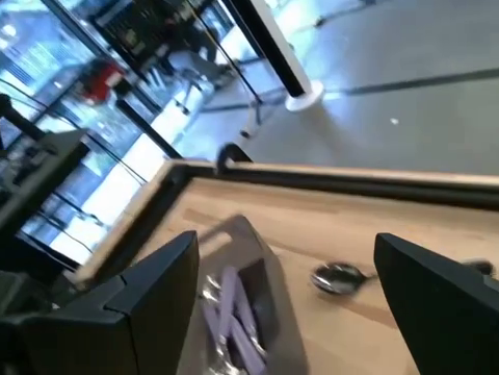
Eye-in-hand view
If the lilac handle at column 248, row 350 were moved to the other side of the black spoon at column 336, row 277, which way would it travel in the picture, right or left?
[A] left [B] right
B

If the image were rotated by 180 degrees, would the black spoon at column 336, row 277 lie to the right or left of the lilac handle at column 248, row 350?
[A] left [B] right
A

